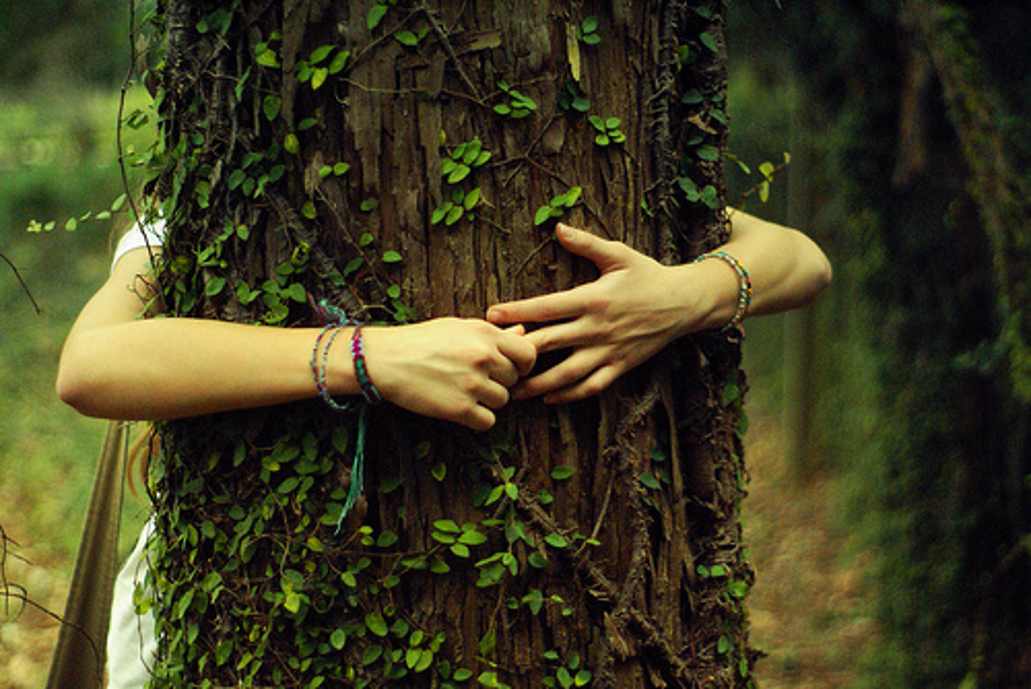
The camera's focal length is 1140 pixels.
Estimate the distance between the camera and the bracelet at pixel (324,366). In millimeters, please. Approximately 775 mm.
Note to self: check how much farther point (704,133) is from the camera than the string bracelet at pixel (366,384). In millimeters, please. Estimated 122 mm.
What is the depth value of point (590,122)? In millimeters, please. Looks like 834 mm.
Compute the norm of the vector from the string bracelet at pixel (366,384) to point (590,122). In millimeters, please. Just about 253 mm.
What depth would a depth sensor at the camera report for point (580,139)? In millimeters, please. It's 833 mm away.
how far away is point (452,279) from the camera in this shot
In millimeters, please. It's 818 mm away.
